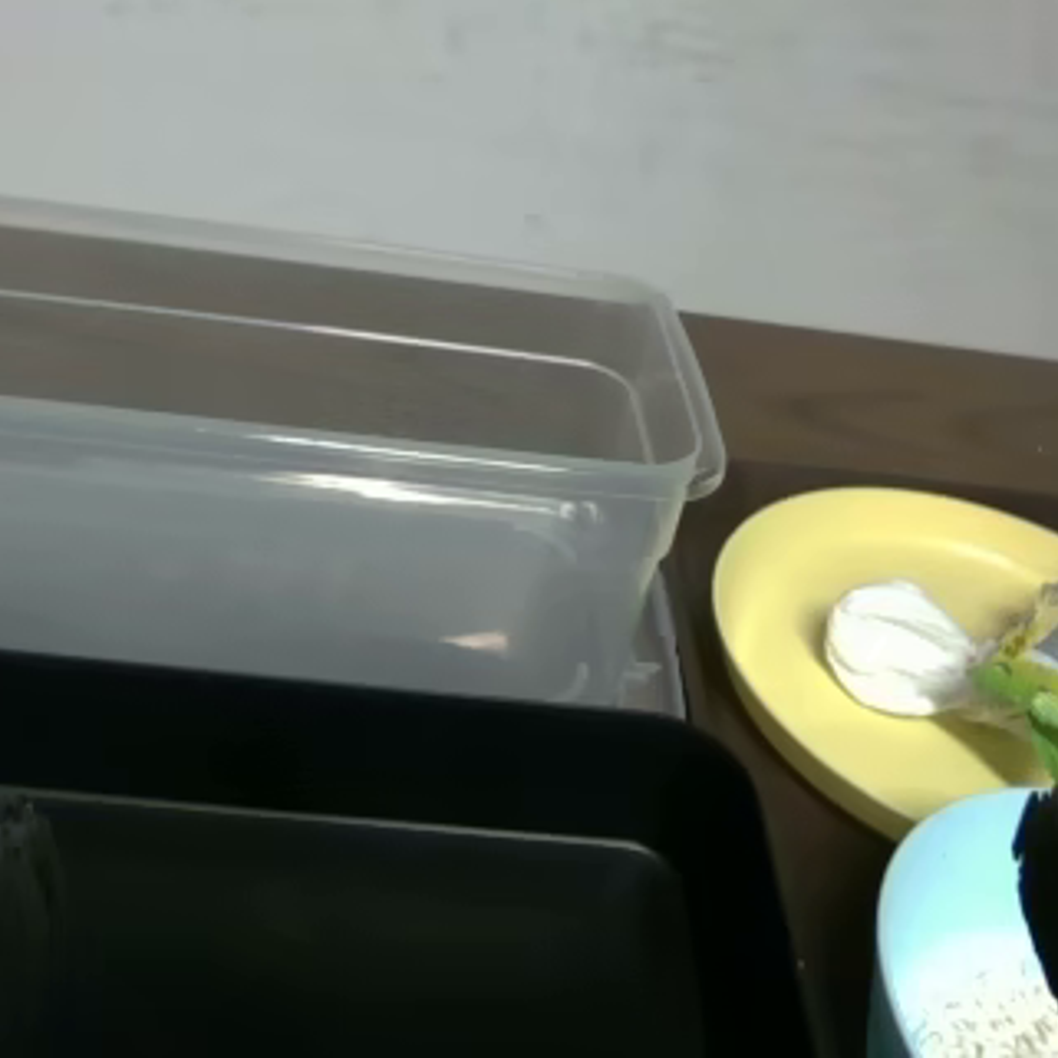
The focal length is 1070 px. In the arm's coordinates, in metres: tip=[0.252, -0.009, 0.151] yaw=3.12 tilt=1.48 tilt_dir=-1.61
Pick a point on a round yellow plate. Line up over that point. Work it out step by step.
Round yellow plate: pixel (835, 542)
Where the gripper would land: below the image
Error right in the image ≈ 0.143 m
Error up in the image ≈ 0.277 m
Image right, in the arm's axes = (cos(yaw), sin(yaw)) = (cos(3.12), sin(3.12)) = (-1.000, 0.022)
Image up, in the arm's axes = (-sin(yaw), cos(yaw)) = (-0.022, -1.000)
Move = error right * image right + error up * image up = 0.143 * (-1.000, 0.022) + 0.277 * (-0.022, -1.000) = (-0.149, -0.274) m
New position = tip + move = (0.252, -0.009) + (-0.149, -0.274) = (0.103, -0.283) m
Length of the move = sqrt((-0.149)^2 + (-0.274)^2) = 0.312 m
Lined up before the move (within 0.02 m)? 0.312 >= 0.02, so no
